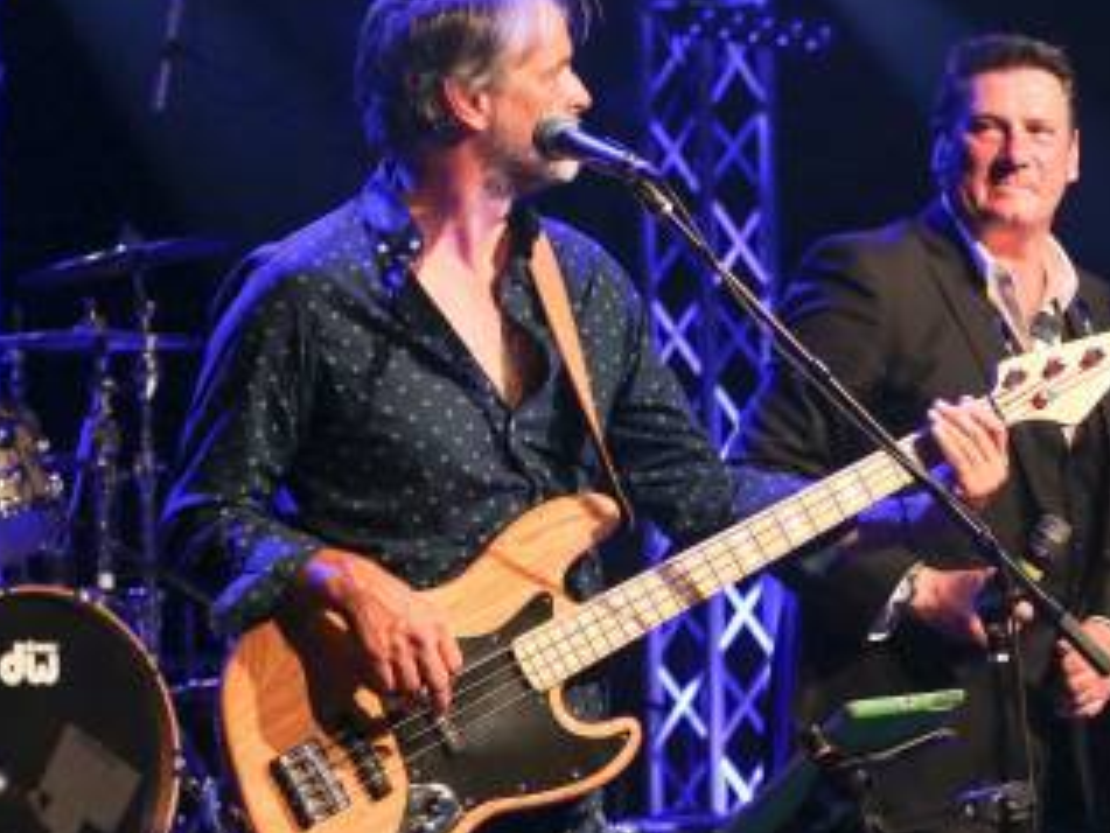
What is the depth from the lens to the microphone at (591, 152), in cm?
412.5
